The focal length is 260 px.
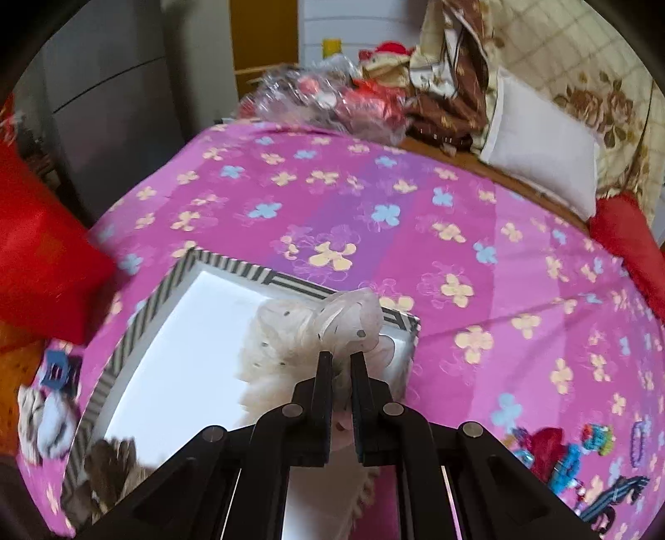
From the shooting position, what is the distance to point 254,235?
0.290 meters

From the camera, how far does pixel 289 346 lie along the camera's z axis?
5.51 inches

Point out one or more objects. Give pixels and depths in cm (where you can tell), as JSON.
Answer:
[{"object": "white pillow", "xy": [544, 162]}, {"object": "fluffy cream scrunchie", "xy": [291, 345], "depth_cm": 14.0}]

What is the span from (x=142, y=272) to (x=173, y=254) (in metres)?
0.049

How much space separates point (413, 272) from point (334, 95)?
59.8cm

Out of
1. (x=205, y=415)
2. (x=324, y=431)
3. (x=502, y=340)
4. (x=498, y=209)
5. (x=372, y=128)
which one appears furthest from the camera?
(x=372, y=128)

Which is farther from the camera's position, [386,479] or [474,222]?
[474,222]

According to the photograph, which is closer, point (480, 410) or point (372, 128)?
point (480, 410)

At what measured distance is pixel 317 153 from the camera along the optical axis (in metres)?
0.422

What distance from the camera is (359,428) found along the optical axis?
7.1 centimetres

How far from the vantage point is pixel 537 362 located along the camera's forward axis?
0.646 feet

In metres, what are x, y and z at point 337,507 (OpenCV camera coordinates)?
(0.002, 0.151, 0.135)

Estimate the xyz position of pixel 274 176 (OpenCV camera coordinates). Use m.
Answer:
(-0.096, -0.189, 0.371)

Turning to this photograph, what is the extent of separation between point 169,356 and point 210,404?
0.064 metres

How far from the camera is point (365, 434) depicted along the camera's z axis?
0.225 feet

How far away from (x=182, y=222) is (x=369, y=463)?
36.8 centimetres

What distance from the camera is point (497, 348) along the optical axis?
208mm

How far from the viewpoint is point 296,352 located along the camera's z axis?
0.453ft
